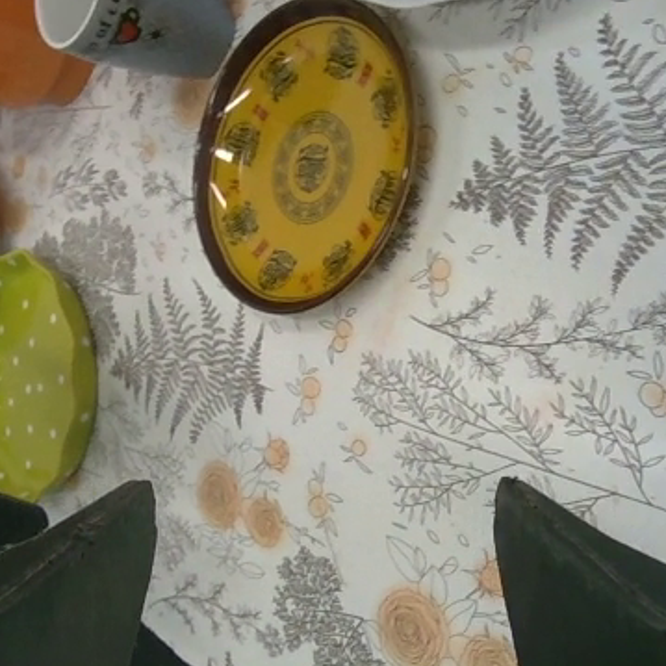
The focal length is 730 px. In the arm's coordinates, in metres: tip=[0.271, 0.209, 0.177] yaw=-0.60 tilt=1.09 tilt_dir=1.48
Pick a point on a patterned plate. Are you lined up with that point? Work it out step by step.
Patterned plate: pixel (303, 164)
Spot straight below the gripper: (626, 460)
Gap right in the picture ≈ -0.157 m
Gap up in the picture ≈ 0.142 m
Picture right, in the arm's axes = (cos(yaw), sin(yaw)) = (cos(-0.60), sin(-0.60)) = (0.825, -0.565)
Picture up, in the arm's axes = (-sin(yaw), cos(yaw)) = (0.565, 0.825)
Move = gap right × picture right + gap up × picture up = -0.157 × (0.825, -0.565) + 0.142 × (0.565, 0.825) = (-0.049, 0.206) m
Goal = tip + move = (0.271, 0.209) + (-0.049, 0.206) = (0.222, 0.415) m
Distance to move = √((-0.049)² + 0.206²) = 0.212 m
Lined up (within 0.02 m)? 0.212 ≥ 0.02, so no
